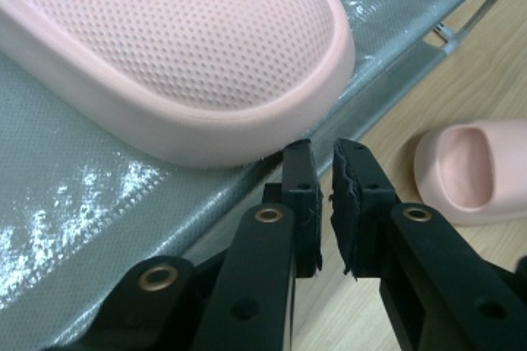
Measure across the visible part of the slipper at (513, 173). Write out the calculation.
Real span ~ 9.4 cm
Opposite edges: (511, 120), (515, 218)
Span in the image = sqrt((515 - 511)**2 + (218 - 120)**2) = 98 px
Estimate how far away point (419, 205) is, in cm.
8.0
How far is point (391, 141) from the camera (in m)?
0.333
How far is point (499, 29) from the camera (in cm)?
40.8
